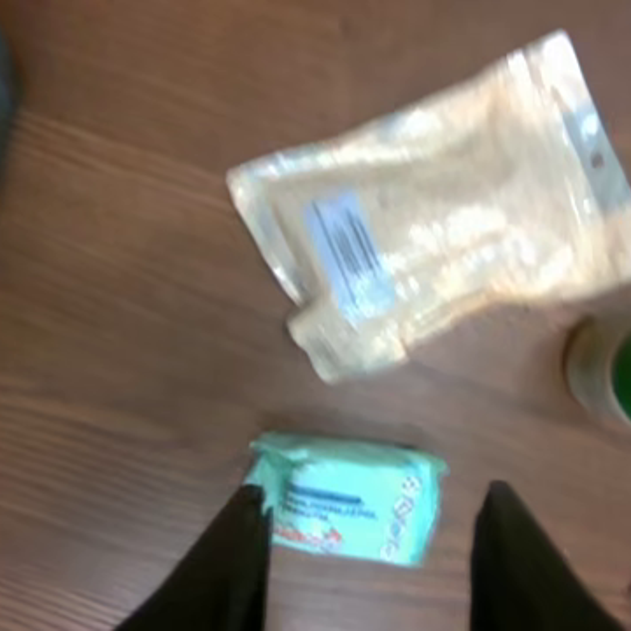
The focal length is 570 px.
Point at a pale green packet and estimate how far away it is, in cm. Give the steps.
Pixel: (351, 491)
Edges: (335, 554), (350, 441)
Apparent span = sqrt((350 - 335)^2 + (554 - 441)^2) = 114 px
Physical span ≈ 6.9 cm
Depth = focal length * physical span / apparent span = 570 * 6.9 / 114 = 34.5 cm
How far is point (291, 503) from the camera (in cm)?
34.0
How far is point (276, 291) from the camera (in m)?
0.365
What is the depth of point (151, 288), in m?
0.360
